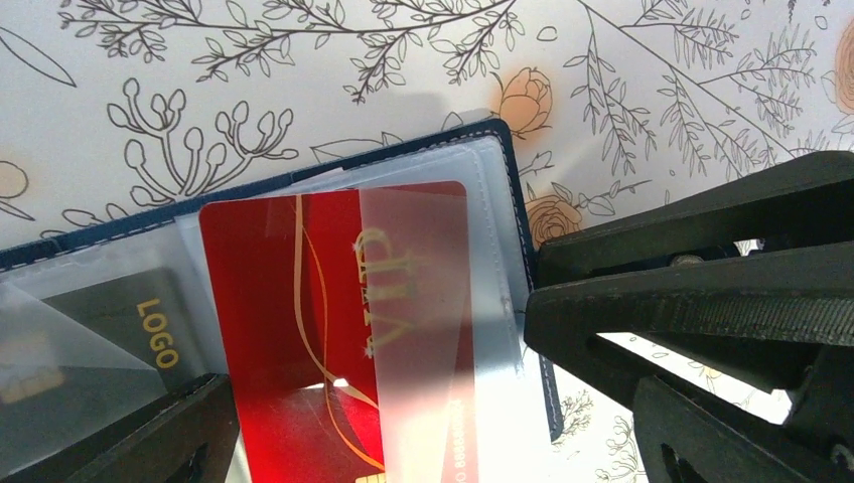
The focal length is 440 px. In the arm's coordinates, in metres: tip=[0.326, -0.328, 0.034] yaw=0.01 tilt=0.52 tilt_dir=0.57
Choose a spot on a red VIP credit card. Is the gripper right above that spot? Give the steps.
Red VIP credit card: pixel (286, 244)
Where the gripper would land: (424, 383)
Gap right in the image: about -0.028 m
Gap up in the image: about 0.035 m
Image right, in the arm's axes = (cos(yaw), sin(yaw)) = (cos(0.01), sin(0.01)) = (1.000, 0.010)
Image up, in the arm's axes = (-sin(yaw), cos(yaw)) = (-0.010, 1.000)
Move = gap right * image right + gap up * image up = -0.028 * (1.000, 0.010) + 0.035 * (-0.010, 1.000) = (-0.028, 0.035) m
Goal = tip + move = (0.326, -0.328) + (-0.028, 0.035) = (0.298, -0.293) m
Length of the move = sqrt((-0.028)^2 + 0.035^2) = 0.045 m
Lined up (within 0.02 m)? 0.045 >= 0.02, so no
